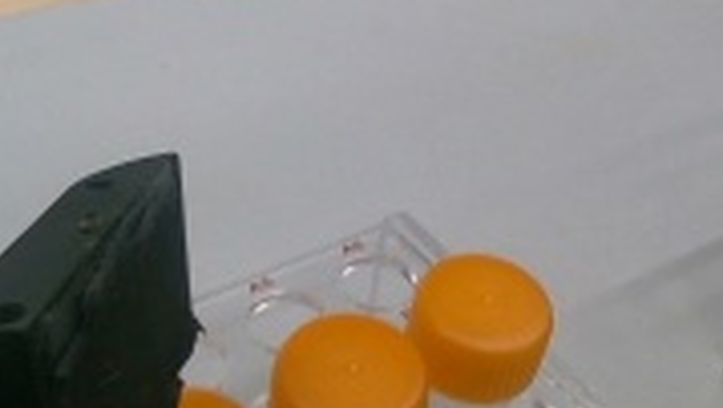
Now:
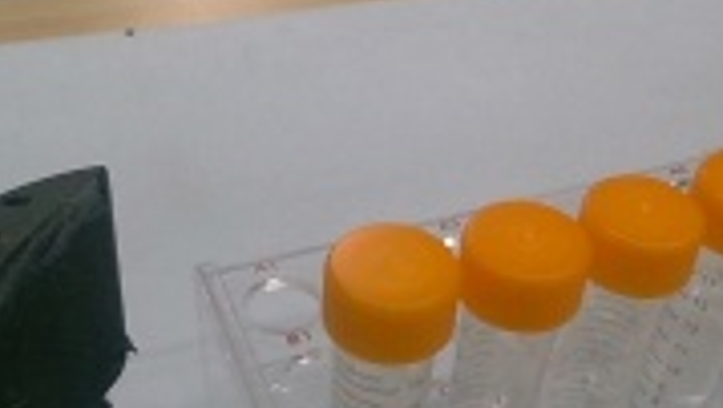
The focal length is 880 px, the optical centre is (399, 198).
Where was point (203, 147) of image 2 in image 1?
out of view
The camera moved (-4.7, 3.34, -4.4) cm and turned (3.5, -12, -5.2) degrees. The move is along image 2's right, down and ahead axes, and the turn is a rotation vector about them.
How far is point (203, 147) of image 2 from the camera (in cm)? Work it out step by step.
Match in image 1: out of view, so can't triangulate
Depth ≈ 36.3 cm
